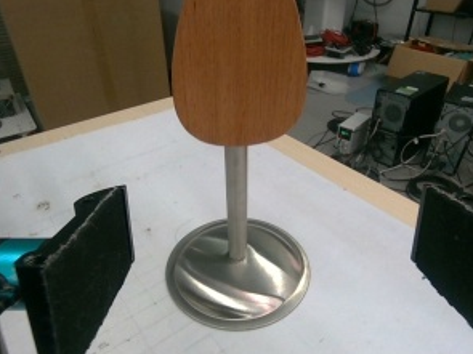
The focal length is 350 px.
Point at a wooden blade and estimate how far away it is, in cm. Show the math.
Pixel: (239, 64)
Edge pixels: (172, 72), (305, 72)
Apparent size = 305 − 172 = 133 px
Actual size ≈ 7.2 cm
Distance from the camera = focal length × actual size / apparent size = 350 × 7.2 / 133 = 18.9 cm
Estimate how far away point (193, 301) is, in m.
0.328
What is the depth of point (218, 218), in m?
0.429
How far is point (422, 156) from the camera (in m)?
1.655
